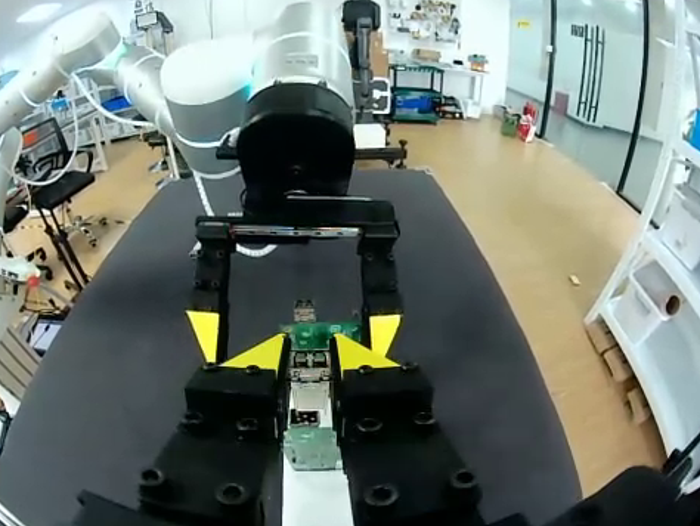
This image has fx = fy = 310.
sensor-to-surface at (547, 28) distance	8 ft.
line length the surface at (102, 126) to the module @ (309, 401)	17 ft.
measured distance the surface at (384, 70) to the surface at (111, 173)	10 ft.
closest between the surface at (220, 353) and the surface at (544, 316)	The surface at (220, 353).
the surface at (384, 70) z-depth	8 ft.
